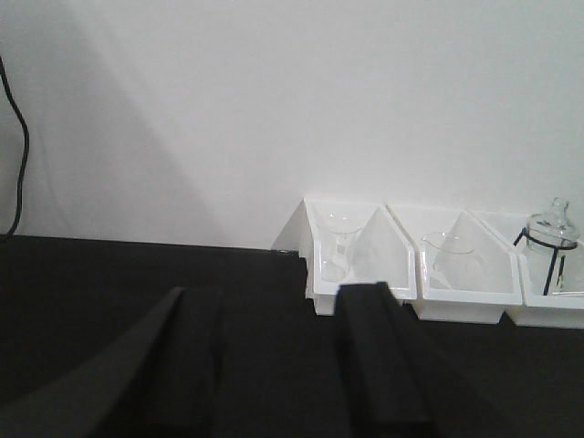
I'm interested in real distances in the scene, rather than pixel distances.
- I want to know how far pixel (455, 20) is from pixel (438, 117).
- Around 0.158 metres
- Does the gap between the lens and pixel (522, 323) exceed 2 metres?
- Nope
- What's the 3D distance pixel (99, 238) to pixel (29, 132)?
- Around 0.219 metres
